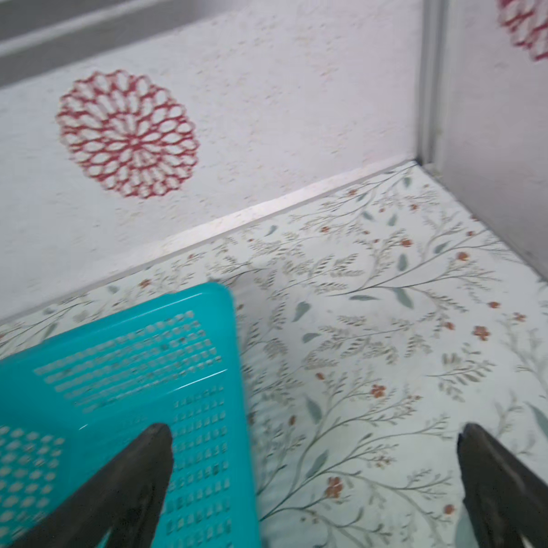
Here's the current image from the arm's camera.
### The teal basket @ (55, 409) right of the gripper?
Nope

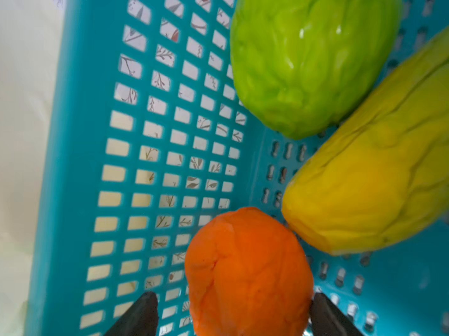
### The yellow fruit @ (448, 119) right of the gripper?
Yep

